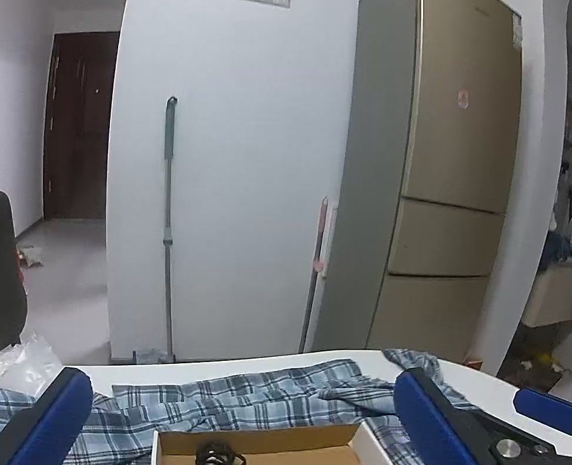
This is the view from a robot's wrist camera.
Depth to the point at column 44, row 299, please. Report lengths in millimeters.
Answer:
1968 millimeters
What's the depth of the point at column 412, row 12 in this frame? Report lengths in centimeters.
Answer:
97.2 centimeters
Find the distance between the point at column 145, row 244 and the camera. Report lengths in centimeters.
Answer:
136.0 centimeters
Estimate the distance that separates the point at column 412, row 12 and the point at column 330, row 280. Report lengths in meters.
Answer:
1.131 meters
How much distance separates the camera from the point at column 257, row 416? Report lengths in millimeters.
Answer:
411 millimeters
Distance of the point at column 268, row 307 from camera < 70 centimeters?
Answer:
no
